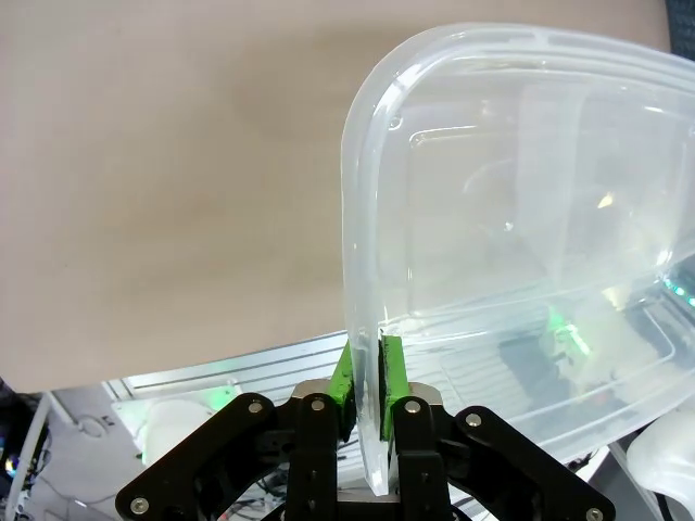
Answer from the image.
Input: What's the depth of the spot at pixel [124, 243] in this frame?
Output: 321 mm
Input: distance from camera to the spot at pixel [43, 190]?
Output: 277 mm
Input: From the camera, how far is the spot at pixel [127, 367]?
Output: 390 mm
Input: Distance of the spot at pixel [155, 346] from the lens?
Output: 384 mm
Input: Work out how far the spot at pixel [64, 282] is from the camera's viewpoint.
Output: 324 mm
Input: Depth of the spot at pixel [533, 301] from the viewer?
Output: 301 mm
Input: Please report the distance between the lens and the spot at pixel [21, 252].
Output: 296 mm
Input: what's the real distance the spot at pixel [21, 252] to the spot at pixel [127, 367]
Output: 177 mm
